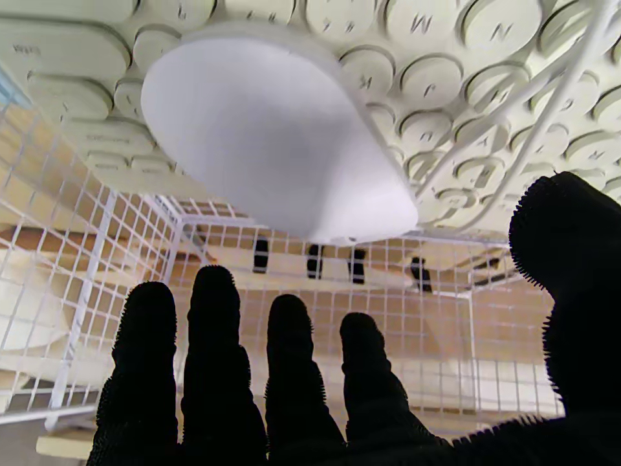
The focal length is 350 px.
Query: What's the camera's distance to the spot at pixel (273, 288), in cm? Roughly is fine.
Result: about 47cm
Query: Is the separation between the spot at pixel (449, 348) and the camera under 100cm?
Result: yes
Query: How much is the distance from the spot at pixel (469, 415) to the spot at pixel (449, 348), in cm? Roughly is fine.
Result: about 8cm
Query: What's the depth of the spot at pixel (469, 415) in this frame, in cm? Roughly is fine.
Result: about 40cm
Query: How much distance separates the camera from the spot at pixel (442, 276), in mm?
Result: about 453mm
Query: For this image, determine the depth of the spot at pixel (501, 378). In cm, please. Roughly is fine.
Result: about 41cm
